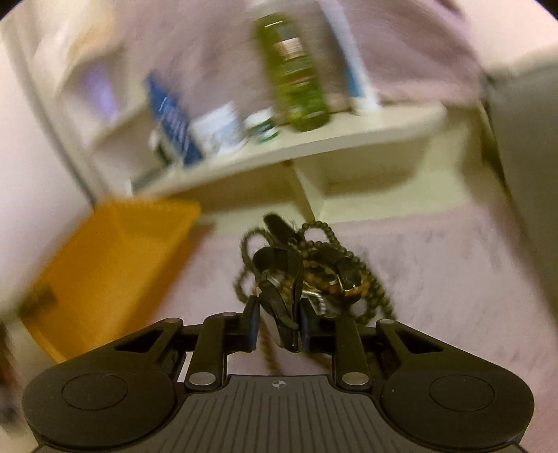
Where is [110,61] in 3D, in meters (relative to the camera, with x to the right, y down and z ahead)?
(-0.278, -0.299, 0.297)

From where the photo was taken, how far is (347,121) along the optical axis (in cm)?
24.7

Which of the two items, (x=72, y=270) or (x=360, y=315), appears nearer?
(x=360, y=315)

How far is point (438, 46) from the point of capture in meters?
0.175

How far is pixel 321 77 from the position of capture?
0.252 metres

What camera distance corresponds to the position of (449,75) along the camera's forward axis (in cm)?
19.1

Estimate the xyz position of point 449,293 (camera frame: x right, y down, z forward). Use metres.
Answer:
(0.134, 0.042, 0.166)

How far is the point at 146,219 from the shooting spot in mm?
387

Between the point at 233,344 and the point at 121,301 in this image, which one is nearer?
the point at 233,344

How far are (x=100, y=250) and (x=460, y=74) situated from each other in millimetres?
582

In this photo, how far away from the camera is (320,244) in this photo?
0.854ft

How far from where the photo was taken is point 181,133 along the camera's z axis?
12.78 inches

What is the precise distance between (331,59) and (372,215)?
0.182m

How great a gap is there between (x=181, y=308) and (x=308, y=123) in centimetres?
24.7

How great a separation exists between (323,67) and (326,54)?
1.6 cm

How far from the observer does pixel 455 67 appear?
18.3 centimetres

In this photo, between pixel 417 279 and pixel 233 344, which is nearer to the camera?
pixel 233 344
